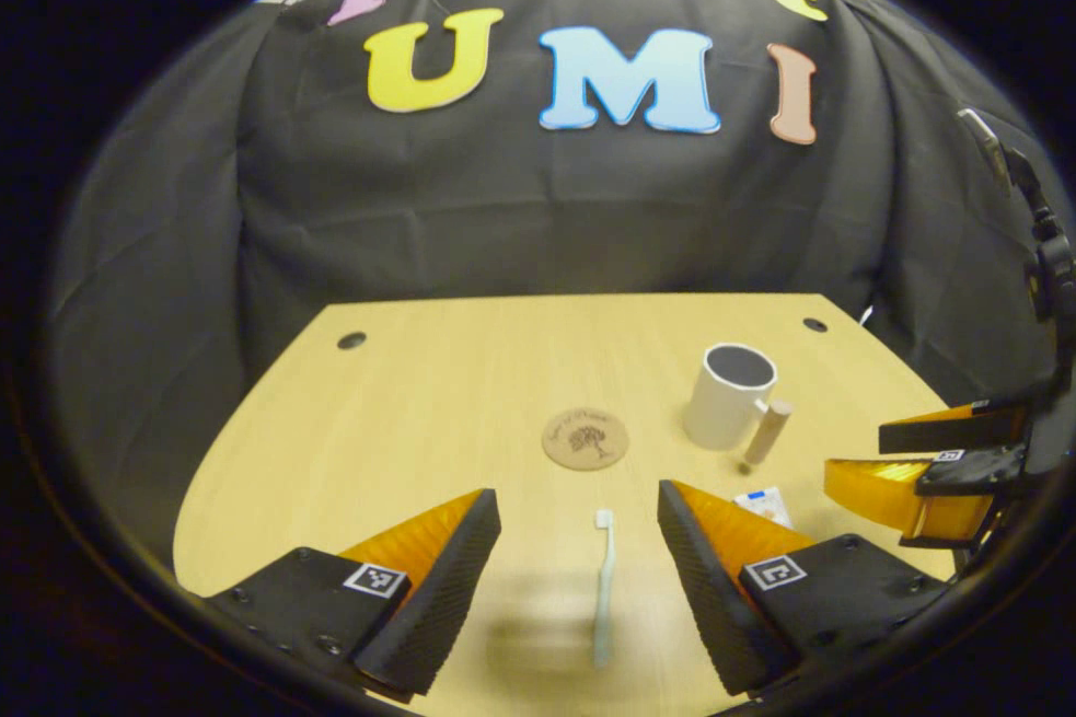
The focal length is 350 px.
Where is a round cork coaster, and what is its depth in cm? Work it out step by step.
Position in the image: (585, 434)
Opposite edges: (542, 439), (627, 439)
Size in the image = 627 - 542 = 85 px
True size ≈ 9.5 cm
Distance = focal length × true size / size in the image = 350 × 9.5 / 85 = 39.1 cm
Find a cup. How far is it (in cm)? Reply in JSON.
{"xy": [730, 408], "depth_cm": 32.2}
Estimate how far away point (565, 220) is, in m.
0.749
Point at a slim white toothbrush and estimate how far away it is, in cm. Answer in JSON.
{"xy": [603, 512], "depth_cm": 28.3}
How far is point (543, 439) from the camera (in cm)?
37.1
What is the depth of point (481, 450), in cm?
35.3
